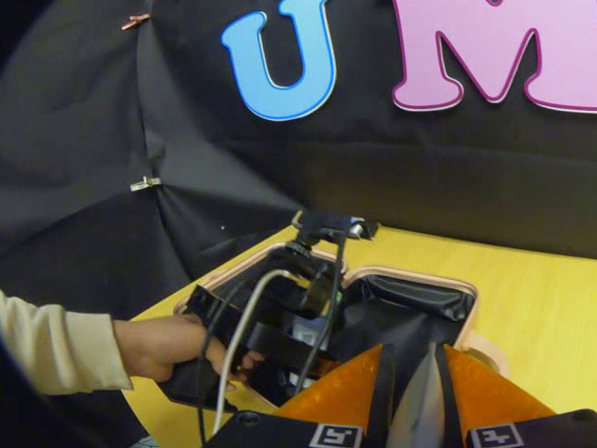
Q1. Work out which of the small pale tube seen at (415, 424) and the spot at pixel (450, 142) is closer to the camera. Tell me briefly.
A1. The small pale tube seen at (415, 424), it seems.

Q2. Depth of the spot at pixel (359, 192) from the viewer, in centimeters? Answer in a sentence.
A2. It's roughly 64.2cm from the lens.

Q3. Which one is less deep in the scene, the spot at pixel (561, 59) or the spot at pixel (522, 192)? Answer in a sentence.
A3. I'd say the spot at pixel (561, 59).

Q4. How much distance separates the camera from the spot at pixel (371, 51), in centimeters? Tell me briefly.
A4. 40.9cm, roughly.

